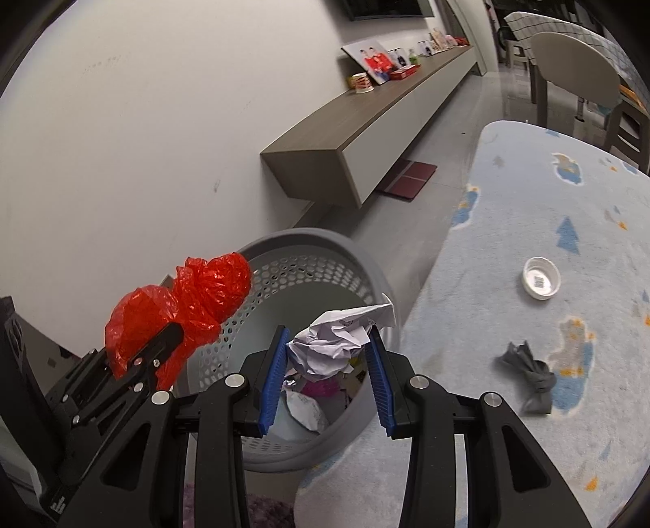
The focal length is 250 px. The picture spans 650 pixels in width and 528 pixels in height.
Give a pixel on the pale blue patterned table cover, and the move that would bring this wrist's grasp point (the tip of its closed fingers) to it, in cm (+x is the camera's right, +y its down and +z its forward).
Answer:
(528,203), offset (23.6, -12.3, 8.3)

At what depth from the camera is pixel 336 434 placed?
0.151 m

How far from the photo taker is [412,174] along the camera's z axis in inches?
38.03

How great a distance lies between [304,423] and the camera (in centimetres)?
35.0

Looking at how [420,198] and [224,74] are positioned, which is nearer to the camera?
[224,74]

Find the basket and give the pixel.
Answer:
(366, 264)

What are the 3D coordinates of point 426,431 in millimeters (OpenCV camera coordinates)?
(27, 42, 55)

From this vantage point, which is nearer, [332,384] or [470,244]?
[470,244]

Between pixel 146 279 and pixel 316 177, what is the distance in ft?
1.871

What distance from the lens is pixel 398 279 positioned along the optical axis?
2.430 feet

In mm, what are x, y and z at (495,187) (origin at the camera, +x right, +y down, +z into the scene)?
(208, -111, 243)

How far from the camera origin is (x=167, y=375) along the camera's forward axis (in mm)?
141

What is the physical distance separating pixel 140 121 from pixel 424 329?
29.27 inches

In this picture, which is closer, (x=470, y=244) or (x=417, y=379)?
(x=417, y=379)

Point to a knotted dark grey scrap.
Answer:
[530, 380]

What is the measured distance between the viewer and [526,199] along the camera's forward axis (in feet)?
0.712

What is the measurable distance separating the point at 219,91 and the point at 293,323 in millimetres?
680

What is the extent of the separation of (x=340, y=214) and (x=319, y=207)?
90 millimetres

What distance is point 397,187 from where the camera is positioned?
94.9cm

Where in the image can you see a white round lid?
(542, 279)

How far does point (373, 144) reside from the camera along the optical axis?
64.2cm
